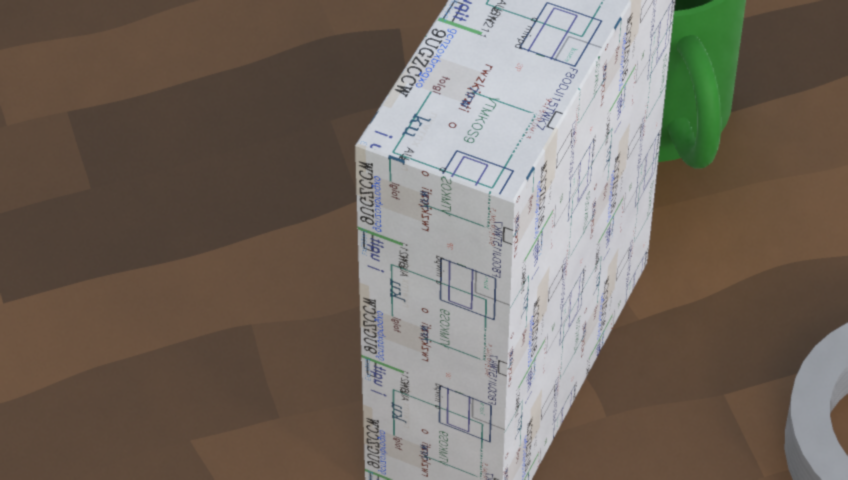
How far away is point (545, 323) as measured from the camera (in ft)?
3.259

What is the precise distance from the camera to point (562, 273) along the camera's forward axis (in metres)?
0.991

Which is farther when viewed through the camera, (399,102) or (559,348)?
(559,348)

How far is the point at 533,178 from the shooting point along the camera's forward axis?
90.0 cm

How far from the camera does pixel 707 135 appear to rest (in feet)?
3.630

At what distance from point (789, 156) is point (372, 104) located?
186mm

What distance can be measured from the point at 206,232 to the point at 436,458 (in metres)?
0.178

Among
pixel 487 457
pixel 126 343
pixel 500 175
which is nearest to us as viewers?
pixel 500 175

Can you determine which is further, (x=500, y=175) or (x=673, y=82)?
(x=673, y=82)

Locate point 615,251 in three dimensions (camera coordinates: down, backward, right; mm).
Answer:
(5, -1067, 77)

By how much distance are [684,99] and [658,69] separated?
11.9cm

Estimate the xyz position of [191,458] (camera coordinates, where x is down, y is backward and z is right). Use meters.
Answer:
(0.088, -1.074, -0.094)

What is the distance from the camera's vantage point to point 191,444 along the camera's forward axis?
1.078 meters

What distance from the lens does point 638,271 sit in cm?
112.5

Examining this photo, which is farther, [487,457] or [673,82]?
[673,82]

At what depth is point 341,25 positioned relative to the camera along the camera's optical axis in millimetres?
1223

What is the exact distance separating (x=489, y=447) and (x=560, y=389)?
6.5 centimetres

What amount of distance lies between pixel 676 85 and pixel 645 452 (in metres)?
0.163

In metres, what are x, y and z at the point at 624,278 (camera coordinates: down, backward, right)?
(0.016, -1.102, 0.083)

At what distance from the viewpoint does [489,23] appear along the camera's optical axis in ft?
3.076

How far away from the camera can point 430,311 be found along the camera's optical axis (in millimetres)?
956

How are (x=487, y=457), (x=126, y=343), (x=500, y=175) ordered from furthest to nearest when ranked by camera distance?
1. (x=126, y=343)
2. (x=487, y=457)
3. (x=500, y=175)

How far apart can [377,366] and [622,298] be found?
154 mm
